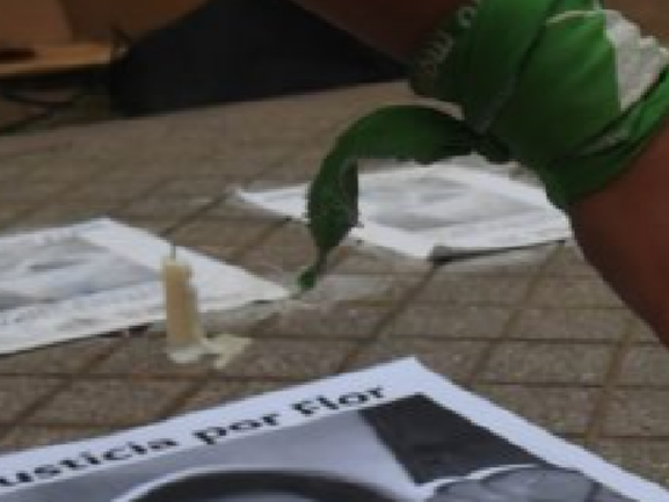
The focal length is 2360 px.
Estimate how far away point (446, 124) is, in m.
0.832
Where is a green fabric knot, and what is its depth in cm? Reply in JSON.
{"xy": [515, 94], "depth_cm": 80.4}
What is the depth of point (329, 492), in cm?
126.0
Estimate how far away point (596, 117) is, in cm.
80.3
